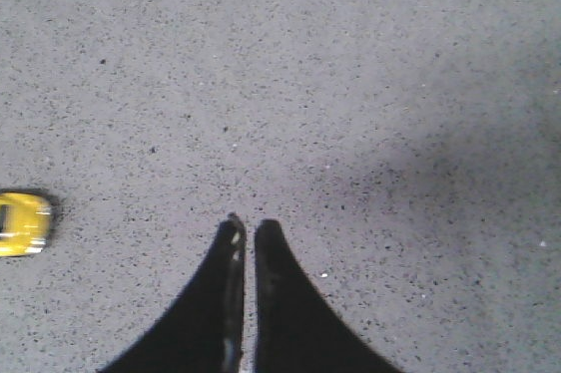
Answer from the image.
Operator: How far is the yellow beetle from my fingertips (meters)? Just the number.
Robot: 0.299
